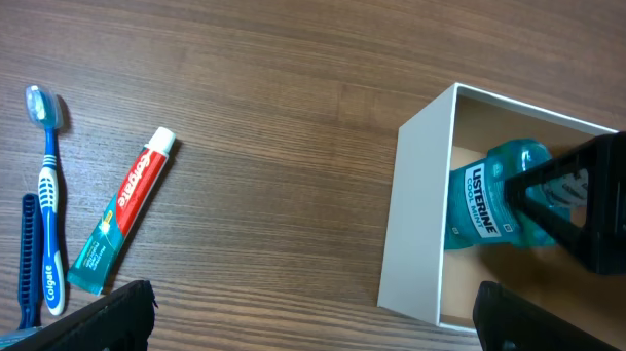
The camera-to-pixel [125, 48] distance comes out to 326 mm.
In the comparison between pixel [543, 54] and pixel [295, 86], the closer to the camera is pixel [295, 86].
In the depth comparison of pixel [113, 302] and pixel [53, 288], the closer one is pixel [113, 302].
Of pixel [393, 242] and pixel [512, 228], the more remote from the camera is pixel [393, 242].
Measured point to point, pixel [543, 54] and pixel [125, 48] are 500 mm apart.
